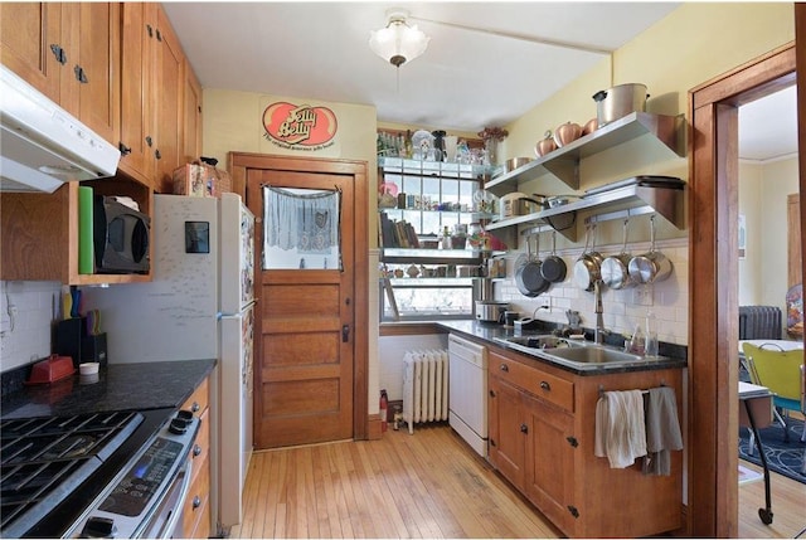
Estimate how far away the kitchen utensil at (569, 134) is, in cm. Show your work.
Opposite edges: (554, 141), (582, 127)
True span ≈ 20.2 cm
Span in pixels = √((582 − 554)² + (141 − 127)²) = 31 px
Focal length ≈ 380 px
Depth = focal length × true span / span in pixels = 380 × 20.2 / 31 = 247.6 cm
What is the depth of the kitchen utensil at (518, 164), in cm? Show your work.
Opposite edges: (505, 171), (531, 158)
True span ≈ 22.9 cm
Span in pixels = √((531 − 505)² + (171 − 158)²) = 29 px
Depth = focal length × true span / span in pixels = 380 × 22.9 / 29 = 300.1 cm
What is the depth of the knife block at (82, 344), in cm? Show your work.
Opposite edges: (51, 341), (107, 341)
True span ≈ 23.9 cm
Span in pixels = 107 − 51 = 56 px
Depth = focal length × true span / span in pixels = 380 × 23.9 / 56 = 162.2 cm
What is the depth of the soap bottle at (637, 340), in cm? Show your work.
Opposite edges: (637, 324), (636, 354)
True span ≈ 16.5 cm
Span in pixels = √((637 − 636)² + (354 − 324)²) = 30 px
Depth = focal length × true span / span in pixels = 380 × 16.5 / 30 = 209.0 cm
